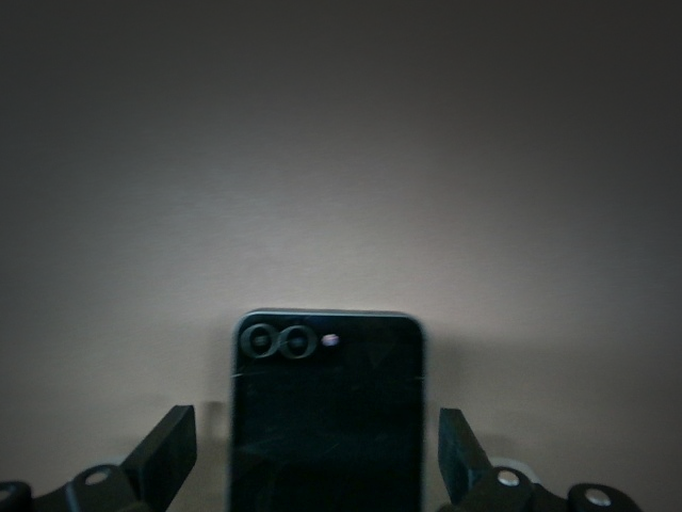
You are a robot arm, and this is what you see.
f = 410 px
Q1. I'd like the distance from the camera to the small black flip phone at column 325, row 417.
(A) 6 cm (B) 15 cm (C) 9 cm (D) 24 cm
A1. B

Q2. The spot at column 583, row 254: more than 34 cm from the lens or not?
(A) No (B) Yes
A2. A

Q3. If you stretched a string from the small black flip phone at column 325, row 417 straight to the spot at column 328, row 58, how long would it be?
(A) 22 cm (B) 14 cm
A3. B

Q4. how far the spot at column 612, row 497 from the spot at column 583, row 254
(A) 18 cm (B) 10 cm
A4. B

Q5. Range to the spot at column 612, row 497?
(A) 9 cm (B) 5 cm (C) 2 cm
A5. A

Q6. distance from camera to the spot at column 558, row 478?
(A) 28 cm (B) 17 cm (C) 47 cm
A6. B

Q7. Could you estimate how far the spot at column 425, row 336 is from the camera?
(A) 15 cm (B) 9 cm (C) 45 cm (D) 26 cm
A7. A

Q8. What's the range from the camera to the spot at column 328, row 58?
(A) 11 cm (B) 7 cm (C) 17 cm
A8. C

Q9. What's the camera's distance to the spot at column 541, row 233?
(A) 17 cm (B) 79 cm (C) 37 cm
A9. A

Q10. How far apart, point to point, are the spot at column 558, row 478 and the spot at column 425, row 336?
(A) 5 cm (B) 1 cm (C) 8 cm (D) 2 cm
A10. C

